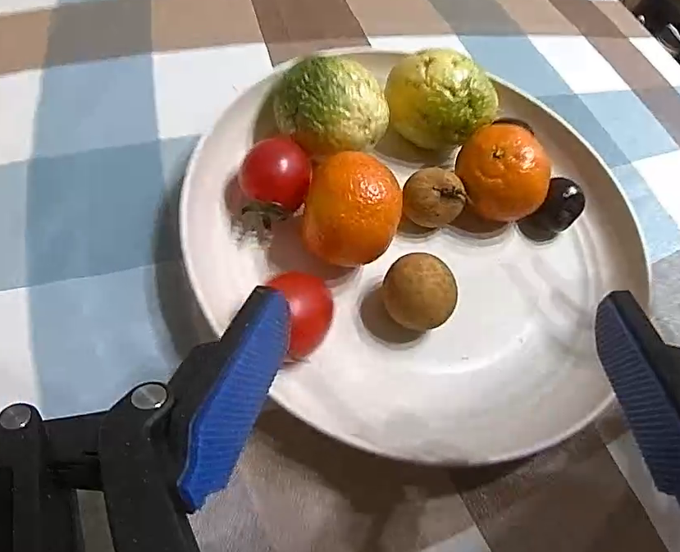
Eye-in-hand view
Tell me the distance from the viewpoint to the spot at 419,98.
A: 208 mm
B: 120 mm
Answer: A
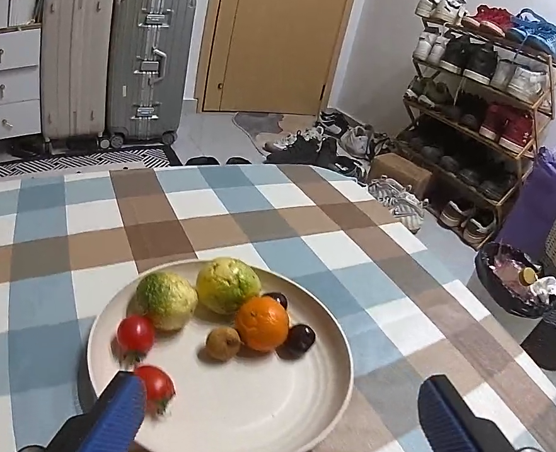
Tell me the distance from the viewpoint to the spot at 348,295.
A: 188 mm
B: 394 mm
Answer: B
